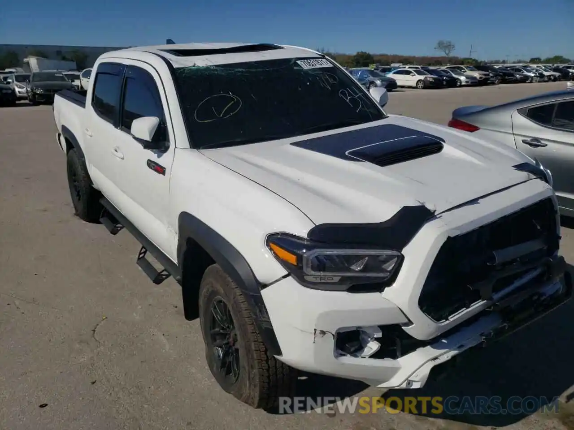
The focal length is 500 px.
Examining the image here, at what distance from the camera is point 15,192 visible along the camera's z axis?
7.35 metres

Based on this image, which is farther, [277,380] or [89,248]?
[89,248]

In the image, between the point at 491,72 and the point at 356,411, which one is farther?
the point at 491,72

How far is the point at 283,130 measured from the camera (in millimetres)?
3477

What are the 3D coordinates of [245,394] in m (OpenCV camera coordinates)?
(-0.22, 0.95, 2.66)

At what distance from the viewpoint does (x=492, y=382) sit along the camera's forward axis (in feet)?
9.85

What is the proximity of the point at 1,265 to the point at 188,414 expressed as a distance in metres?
3.04

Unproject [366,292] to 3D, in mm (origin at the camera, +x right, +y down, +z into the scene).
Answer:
(346, 340, 2201)

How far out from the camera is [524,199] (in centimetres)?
260

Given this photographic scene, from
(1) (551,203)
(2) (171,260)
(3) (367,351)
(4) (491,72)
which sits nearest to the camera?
(3) (367,351)

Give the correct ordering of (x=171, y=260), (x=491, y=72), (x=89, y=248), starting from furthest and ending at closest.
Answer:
(x=491, y=72)
(x=89, y=248)
(x=171, y=260)

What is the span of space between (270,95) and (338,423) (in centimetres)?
223

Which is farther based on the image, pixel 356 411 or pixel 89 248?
pixel 89 248

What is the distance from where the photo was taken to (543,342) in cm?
337

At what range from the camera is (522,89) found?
1286 inches

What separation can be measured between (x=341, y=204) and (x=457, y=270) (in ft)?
2.01

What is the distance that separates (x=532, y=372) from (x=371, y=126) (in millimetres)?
1919

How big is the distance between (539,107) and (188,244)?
4276 mm

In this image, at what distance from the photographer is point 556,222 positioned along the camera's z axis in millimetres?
2811

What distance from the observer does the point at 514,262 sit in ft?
8.31

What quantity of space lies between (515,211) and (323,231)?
1.04 meters

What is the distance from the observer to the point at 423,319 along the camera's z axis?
2.23 metres

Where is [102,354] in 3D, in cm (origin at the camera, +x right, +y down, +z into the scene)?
(-124, 94, 339)
